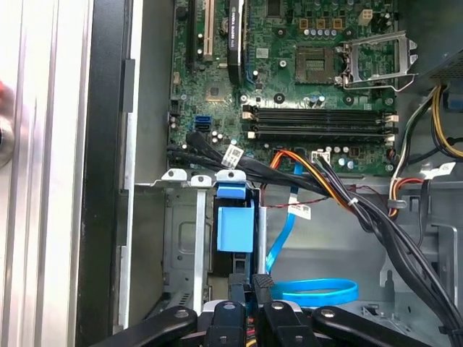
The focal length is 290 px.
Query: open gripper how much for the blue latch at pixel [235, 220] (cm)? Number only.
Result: 2.1
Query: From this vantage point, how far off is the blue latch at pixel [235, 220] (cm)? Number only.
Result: 16.9
